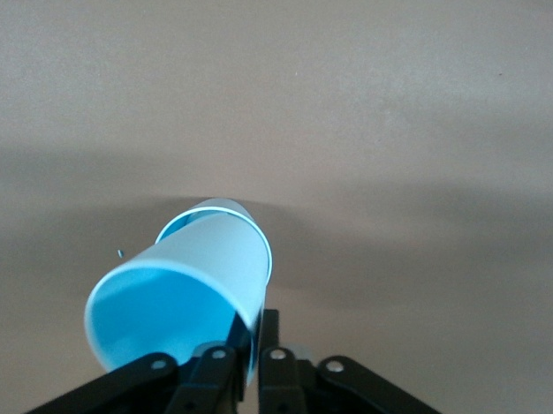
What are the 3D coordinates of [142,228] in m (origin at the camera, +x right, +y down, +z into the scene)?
(-0.114, 0.018, 0.292)

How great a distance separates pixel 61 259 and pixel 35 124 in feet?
0.370

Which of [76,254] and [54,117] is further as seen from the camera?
[76,254]

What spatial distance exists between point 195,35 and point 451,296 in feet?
1.082

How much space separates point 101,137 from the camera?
27.3cm

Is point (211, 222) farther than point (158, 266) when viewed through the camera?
Yes

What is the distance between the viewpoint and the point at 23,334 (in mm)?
304

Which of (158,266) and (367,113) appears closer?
(158,266)

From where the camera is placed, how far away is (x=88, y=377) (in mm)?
319

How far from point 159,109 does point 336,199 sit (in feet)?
0.541

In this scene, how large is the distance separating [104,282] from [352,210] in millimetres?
216

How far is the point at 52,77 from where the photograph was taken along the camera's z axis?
0.261 meters

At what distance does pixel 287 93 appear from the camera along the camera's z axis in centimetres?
27.9

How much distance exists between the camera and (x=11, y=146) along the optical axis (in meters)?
0.269

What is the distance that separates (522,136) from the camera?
30.4cm

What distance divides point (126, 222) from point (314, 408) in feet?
0.770

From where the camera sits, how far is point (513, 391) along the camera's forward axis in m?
0.367

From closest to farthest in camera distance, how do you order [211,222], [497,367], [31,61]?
[211,222], [31,61], [497,367]

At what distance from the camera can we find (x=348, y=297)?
32.4 centimetres

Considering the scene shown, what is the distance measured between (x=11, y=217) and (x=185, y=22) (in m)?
0.212

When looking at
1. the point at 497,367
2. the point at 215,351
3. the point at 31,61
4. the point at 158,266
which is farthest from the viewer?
the point at 497,367

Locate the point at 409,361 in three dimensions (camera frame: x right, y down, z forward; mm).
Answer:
(137, 159, 347)

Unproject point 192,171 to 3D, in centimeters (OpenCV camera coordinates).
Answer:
(-7.0, -2.9, 28.6)
